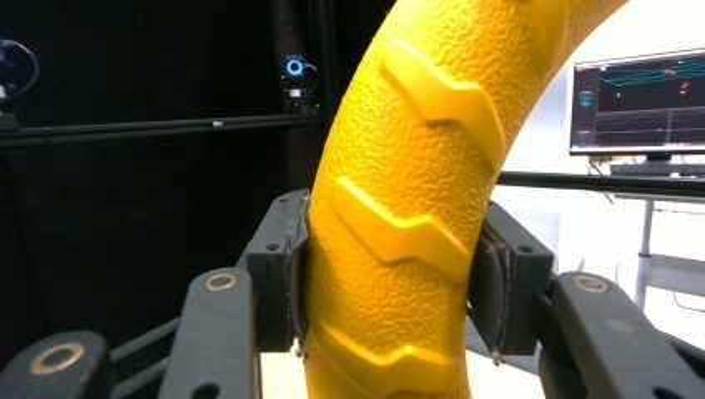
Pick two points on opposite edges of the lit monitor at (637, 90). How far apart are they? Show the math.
Actual span ≈ 31.8 cm
Opposite edges: (636, 59), (639, 147)
Apparent span = √((639 - 636)² + (147 - 59)²) = 88 px
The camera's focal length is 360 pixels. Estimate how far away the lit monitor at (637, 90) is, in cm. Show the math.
Distance from the camera = focal length × actual span / apparent span = 360 × 31.8 / 88 = 130.1 cm
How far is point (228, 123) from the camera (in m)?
1.220
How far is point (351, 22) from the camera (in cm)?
146.0
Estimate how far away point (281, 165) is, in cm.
150.7
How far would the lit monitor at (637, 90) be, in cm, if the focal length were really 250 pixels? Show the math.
Distance from the camera = focal length × actual span / apparent span = 250 × 31.8 / 88 = 90.3 cm
